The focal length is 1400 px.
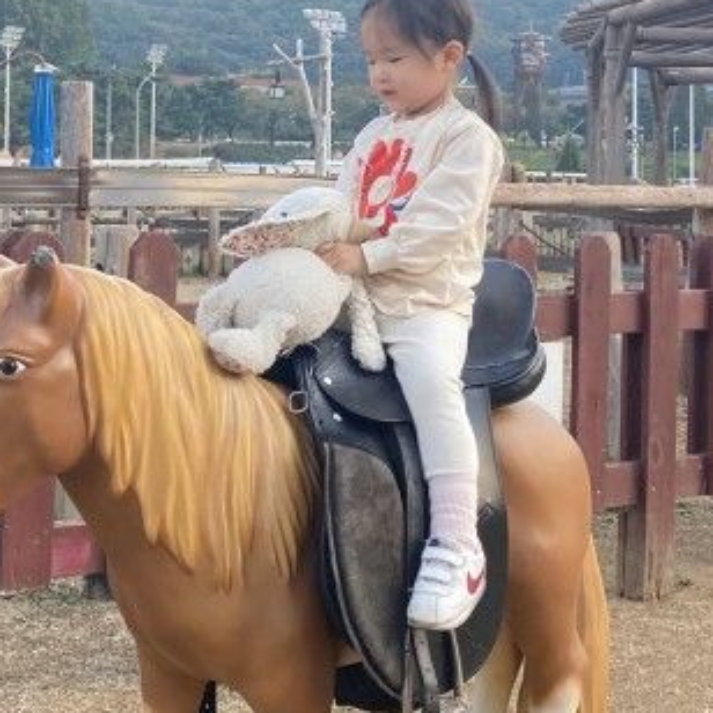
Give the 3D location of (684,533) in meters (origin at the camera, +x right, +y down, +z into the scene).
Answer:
(1.55, 0.84, 6.71)

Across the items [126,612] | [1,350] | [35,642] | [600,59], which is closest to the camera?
[1,350]

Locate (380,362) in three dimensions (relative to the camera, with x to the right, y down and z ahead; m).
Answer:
(0.05, 0.01, 2.73)

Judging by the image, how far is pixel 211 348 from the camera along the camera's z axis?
2606mm

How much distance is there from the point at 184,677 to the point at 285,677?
0.28 meters

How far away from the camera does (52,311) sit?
2290 mm

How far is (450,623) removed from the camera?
8.57 feet

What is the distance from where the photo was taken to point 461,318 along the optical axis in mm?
2815

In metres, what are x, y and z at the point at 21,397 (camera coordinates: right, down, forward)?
(-0.54, 0.06, 2.27)

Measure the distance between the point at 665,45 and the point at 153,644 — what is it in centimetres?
1504

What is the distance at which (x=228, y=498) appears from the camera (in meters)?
2.53

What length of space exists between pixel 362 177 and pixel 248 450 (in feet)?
2.22

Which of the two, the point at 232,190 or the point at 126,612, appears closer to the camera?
the point at 126,612

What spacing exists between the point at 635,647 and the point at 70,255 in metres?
4.28

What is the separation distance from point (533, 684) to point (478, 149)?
119 cm

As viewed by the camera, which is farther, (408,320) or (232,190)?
(232,190)

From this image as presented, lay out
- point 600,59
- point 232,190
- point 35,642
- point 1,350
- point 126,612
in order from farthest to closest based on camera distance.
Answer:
point 600,59
point 232,190
point 35,642
point 126,612
point 1,350

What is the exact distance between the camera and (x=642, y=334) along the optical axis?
5536 mm

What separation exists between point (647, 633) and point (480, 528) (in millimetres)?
2547

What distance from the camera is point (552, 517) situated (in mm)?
2976

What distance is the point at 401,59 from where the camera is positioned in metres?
2.74

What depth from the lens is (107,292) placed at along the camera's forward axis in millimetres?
2408

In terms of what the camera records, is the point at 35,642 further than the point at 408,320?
Yes
